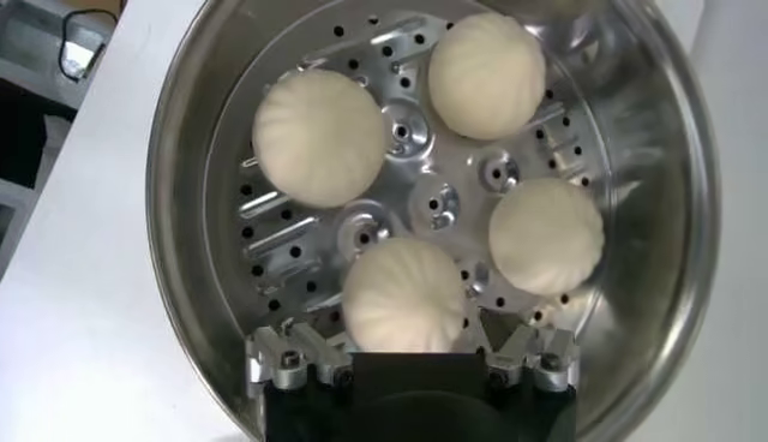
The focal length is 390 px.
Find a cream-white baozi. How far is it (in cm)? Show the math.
Position in the image: (321, 139)
Edges: (259, 107), (379, 167)
Size in the image = √((379 − 259)² + (167 − 107)²) = 134 px
Physical size ≈ 7.1 cm
Depth = focal length × physical size ÷ size in the image = 390 × 7.1 ÷ 134 = 20.7 cm
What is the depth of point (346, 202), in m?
0.224
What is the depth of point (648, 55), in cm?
22.3
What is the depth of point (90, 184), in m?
0.344
